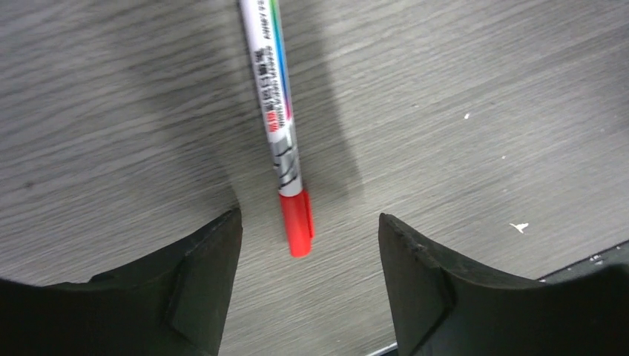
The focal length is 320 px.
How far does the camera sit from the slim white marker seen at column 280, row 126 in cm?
12.3 centimetres
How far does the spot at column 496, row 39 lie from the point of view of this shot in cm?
13.3 centimetres
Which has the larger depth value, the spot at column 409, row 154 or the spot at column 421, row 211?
The spot at column 421, row 211
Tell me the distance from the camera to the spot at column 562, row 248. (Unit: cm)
27.5 centimetres
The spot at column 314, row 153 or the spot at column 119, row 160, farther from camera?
The spot at column 314, row 153
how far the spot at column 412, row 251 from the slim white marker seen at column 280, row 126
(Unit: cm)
6.5 centimetres
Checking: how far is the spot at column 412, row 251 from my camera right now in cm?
10.2 centimetres
